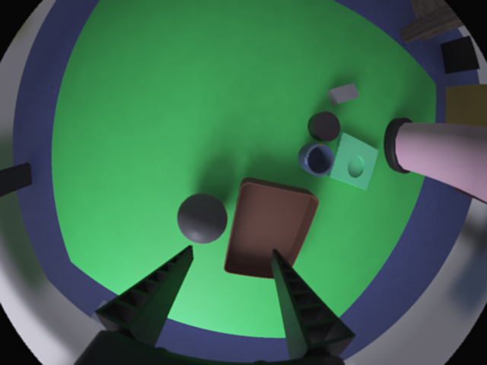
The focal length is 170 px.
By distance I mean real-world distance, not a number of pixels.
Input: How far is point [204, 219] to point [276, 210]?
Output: around 3.8 inches
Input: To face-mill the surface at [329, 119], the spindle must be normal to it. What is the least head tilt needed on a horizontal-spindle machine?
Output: around 90 deg
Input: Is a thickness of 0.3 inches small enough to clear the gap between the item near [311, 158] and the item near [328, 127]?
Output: no
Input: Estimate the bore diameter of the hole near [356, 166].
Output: around 1.2 inches
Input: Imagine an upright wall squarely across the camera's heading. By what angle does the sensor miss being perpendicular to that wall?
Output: around 14 deg
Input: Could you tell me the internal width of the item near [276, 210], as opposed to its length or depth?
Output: around 3.6 inches
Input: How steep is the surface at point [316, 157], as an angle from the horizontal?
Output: around 0 deg
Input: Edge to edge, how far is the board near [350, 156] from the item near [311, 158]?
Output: around 0.4 inches
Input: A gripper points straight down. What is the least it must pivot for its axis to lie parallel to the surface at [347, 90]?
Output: around 90 deg
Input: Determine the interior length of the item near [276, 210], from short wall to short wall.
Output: around 5.2 inches
